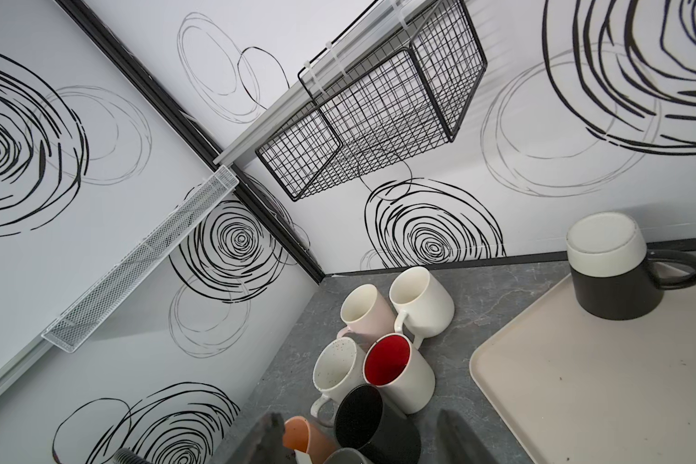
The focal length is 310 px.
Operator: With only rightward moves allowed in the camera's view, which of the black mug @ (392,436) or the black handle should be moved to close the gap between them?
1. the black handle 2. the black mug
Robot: 2
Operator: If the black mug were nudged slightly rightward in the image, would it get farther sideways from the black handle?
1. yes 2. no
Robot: 2
